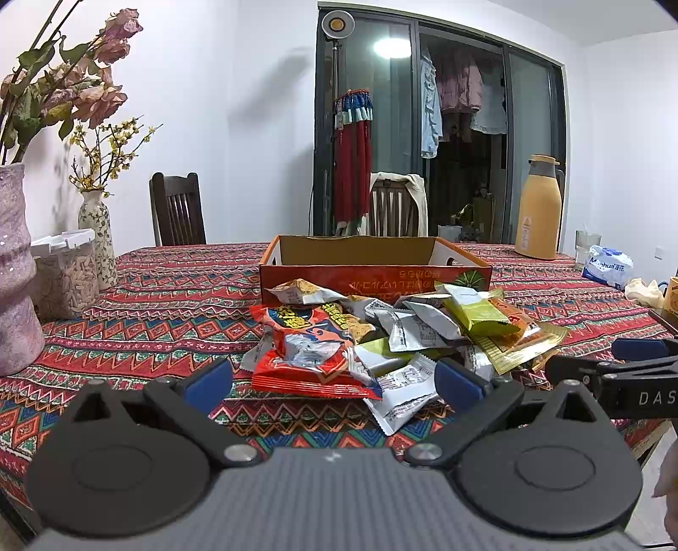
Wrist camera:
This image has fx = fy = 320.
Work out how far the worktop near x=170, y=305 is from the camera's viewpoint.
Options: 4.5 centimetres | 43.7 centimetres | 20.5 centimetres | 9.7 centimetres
43.7 centimetres
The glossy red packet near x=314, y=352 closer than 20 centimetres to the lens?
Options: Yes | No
No
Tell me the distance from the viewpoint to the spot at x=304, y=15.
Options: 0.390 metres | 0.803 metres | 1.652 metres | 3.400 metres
1.652 metres
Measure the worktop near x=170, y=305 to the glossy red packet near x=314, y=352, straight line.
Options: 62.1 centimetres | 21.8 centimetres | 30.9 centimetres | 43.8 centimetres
30.9 centimetres
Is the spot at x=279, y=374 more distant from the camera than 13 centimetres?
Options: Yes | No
Yes
